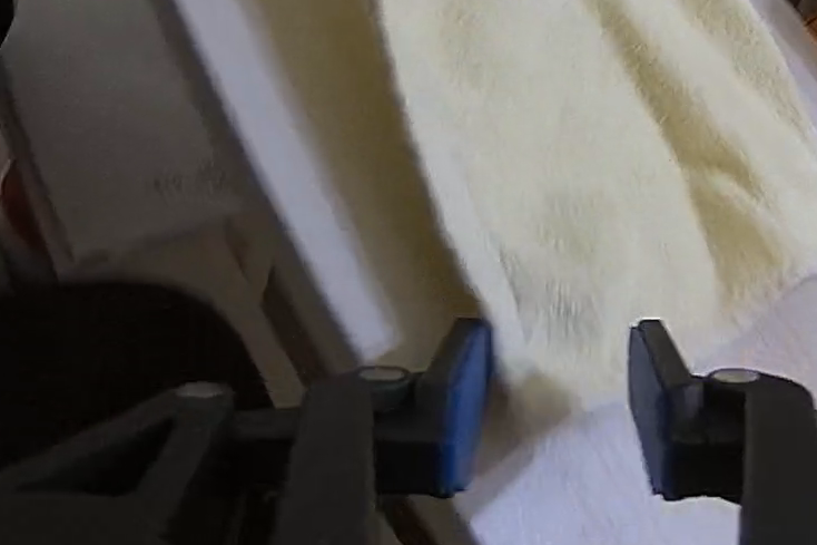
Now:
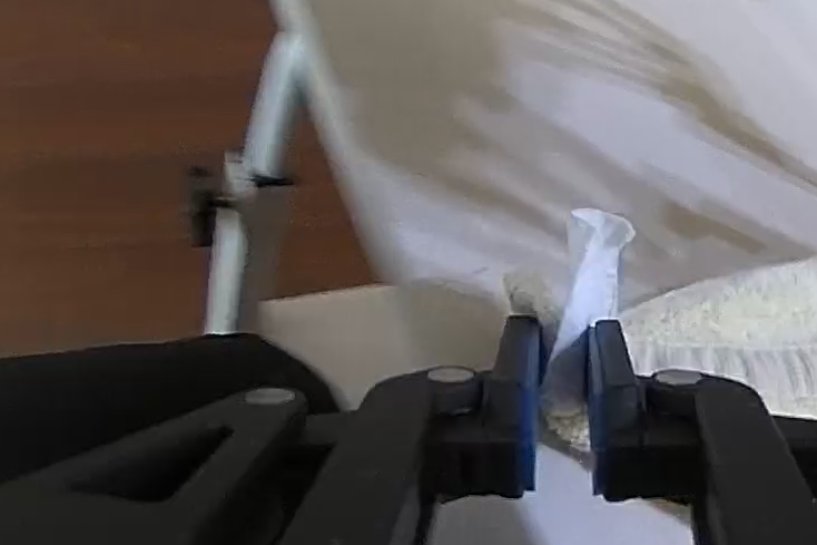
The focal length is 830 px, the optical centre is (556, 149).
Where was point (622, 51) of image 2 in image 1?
out of view
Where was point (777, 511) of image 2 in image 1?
on the gripper
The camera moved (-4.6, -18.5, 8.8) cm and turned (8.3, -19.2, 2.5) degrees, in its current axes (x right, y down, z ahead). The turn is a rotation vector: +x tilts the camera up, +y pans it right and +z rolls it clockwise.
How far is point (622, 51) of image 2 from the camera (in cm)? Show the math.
Match in image 1: out of view, so can't triangulate
Depth by eye ≈ 35.8 cm
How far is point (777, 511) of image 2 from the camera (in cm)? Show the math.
Match in image 1: it moves with the camera, so can't triangulate
Depth by eye ≈ 6.6 cm
